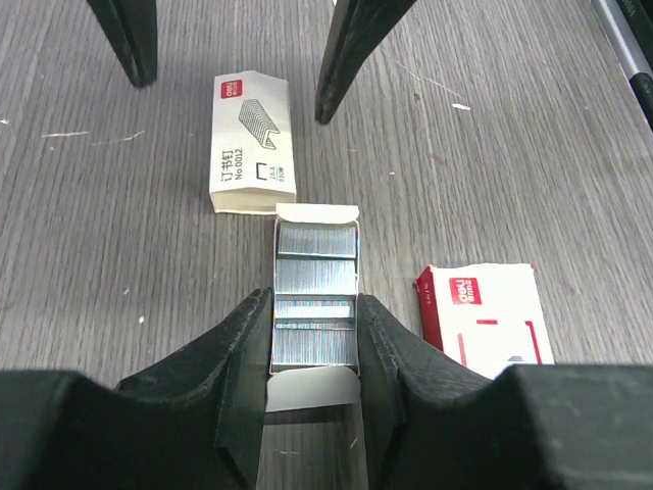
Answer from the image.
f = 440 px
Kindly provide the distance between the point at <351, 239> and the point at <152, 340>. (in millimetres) About 73 millimeters
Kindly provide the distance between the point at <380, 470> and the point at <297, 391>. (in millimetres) About 52 millimeters
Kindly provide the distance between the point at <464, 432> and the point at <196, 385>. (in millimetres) About 42 millimeters
